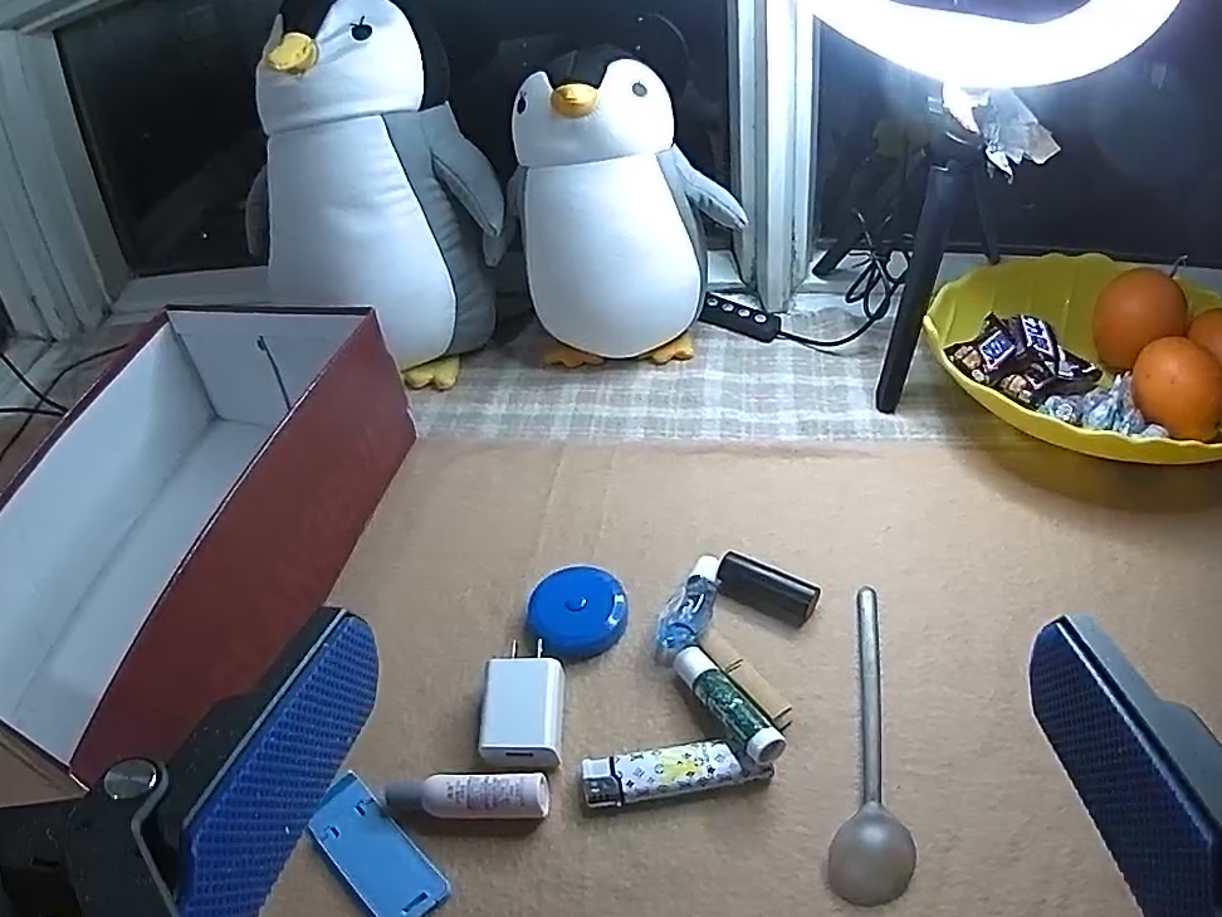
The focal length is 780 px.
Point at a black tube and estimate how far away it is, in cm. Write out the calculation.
Pixel: (770, 588)
Edges: (718, 566), (815, 611)
Size in the image = sqrt((815 - 718)**2 + (611 - 566)**2) = 107 px
Physical size ~ 5.5 cm
Distance = focal length * physical size / size in the image = 780 * 5.5 / 107 = 40.1 cm
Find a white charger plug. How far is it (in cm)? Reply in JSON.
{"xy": [522, 710], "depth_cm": 31.8}
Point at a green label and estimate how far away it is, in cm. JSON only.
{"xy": [729, 707], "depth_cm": 31.7}
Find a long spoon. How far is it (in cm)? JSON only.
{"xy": [870, 776], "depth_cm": 30.6}
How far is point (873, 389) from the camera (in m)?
0.519
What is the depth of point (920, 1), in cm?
38.2
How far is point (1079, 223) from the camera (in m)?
0.594
